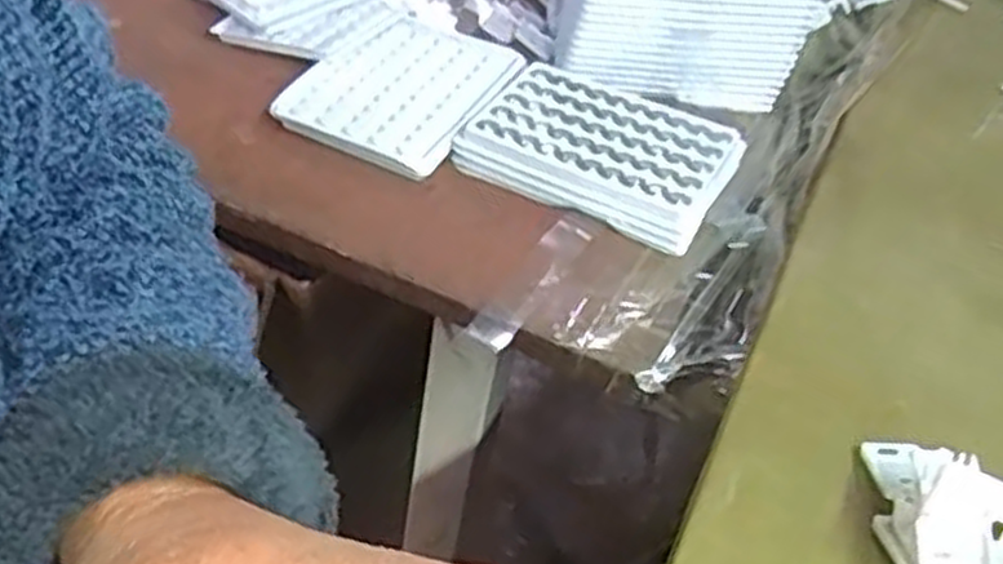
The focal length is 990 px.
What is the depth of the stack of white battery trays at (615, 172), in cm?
50.9
